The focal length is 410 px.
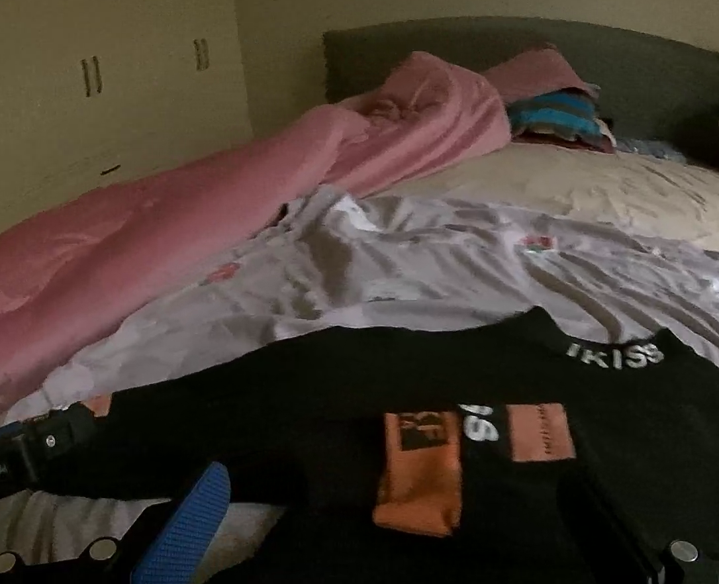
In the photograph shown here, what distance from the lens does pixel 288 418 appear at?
27.3 centimetres

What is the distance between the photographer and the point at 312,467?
0.750 feet

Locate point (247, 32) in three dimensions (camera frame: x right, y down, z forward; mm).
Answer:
(-793, -1813, 2320)

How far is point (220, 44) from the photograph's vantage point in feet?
7.355

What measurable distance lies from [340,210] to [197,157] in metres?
2.100

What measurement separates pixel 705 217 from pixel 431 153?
0.703 m

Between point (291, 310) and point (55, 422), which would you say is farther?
point (291, 310)

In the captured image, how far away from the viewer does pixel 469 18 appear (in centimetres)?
166.1

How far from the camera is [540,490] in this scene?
199 mm

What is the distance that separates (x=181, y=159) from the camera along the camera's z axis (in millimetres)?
2218

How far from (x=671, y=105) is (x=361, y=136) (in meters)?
1.487

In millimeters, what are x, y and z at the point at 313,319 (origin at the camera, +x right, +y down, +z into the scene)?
(-42, 25, 371)

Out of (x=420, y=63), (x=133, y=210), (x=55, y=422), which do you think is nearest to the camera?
(x=55, y=422)

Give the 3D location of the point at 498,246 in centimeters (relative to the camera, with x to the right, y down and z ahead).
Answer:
(17.4, -6.1, 49.1)

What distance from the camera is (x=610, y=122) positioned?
4.868 feet

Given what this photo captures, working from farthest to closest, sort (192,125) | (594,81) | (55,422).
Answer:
(192,125) > (594,81) > (55,422)

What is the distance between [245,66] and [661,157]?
99.92 inches

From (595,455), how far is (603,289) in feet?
0.836

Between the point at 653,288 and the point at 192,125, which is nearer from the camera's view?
the point at 653,288

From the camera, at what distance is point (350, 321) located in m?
0.367

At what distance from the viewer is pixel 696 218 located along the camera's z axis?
66.6 centimetres

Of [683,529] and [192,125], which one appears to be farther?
[192,125]

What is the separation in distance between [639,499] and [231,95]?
2930 mm
